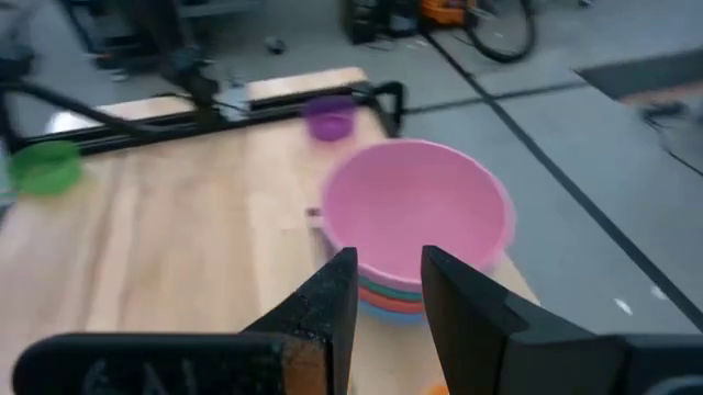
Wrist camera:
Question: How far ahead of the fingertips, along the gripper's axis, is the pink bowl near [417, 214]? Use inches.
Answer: 8.3 in or so.

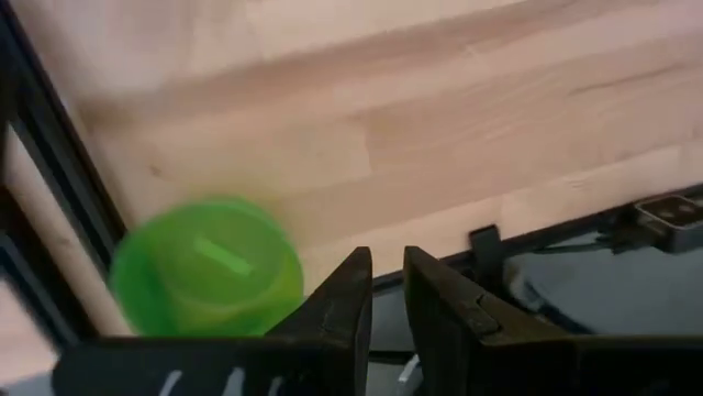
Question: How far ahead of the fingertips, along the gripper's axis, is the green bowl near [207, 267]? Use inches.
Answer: 5.4 in or so.

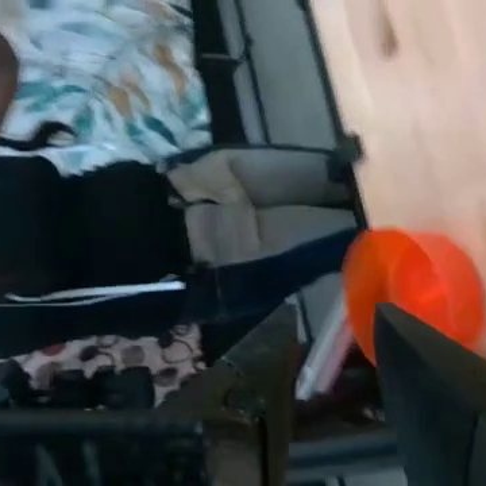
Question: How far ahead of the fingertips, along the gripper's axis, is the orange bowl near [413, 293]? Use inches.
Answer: 8.8 in or so.

